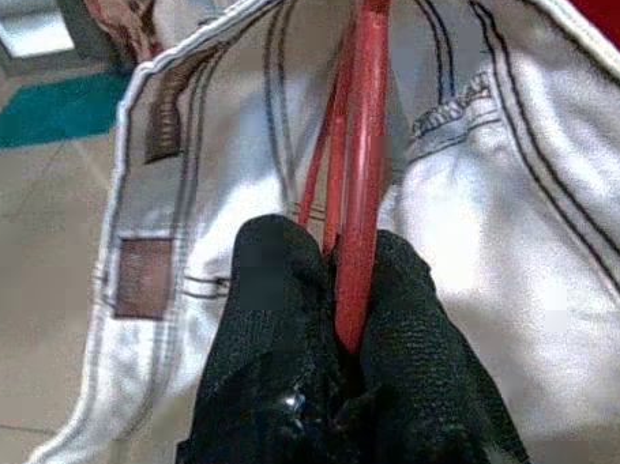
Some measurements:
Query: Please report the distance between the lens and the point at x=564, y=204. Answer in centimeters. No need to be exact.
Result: 11
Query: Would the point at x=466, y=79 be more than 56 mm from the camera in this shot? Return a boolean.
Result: True
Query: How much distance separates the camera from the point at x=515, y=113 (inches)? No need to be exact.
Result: 5
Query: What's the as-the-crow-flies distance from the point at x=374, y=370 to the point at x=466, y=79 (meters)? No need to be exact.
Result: 0.08
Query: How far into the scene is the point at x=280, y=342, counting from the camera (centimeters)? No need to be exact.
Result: 6
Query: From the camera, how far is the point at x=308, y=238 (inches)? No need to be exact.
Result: 3
